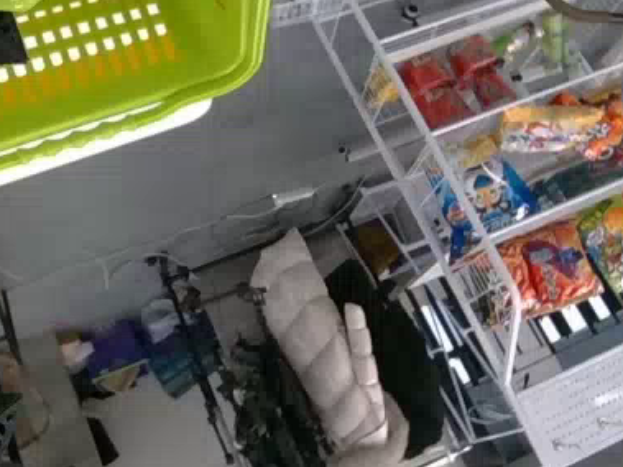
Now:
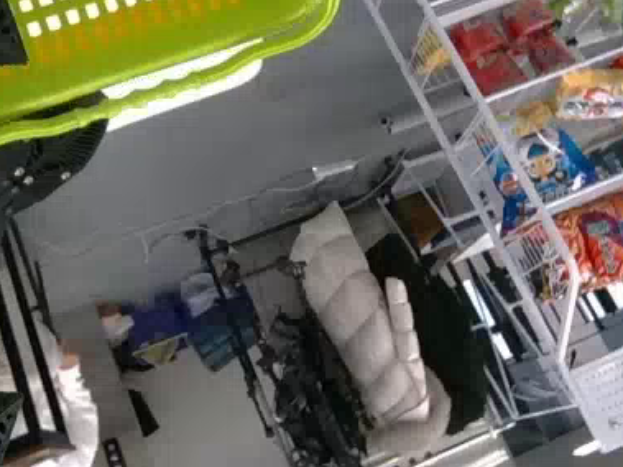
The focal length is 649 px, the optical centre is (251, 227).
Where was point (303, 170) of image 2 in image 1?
[263, 197]
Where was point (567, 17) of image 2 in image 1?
[510, 55]
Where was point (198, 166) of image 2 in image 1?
[158, 194]
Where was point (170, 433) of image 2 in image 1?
[129, 461]
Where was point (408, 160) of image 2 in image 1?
[366, 187]
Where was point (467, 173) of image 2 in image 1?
[417, 203]
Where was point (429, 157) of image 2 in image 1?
[387, 184]
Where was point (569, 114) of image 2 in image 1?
[512, 147]
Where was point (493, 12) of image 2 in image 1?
[441, 49]
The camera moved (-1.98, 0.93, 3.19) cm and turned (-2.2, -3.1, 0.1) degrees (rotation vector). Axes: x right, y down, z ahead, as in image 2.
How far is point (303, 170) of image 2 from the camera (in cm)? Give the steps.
In image 1: (263, 197)
Lens distortion: small
With the camera's turn undone = (263, 197) rotated by (2.2, 3.1, -0.1) degrees = (298, 172)
Disparity in x = 298 - 303 = -5 px, too small to triangulate
Depth by eye ≈ 329.2 cm
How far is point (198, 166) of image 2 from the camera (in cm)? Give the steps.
In image 1: (158, 194)
Lens distortion: small
With the camera's turn undone = (158, 194) rotated by (2.2, 3.1, -0.1) degrees = (193, 169)
Disparity in x = 193 - 198 = -5 px, too small to triangulate
Depth by eye ≈ 282.3 cm
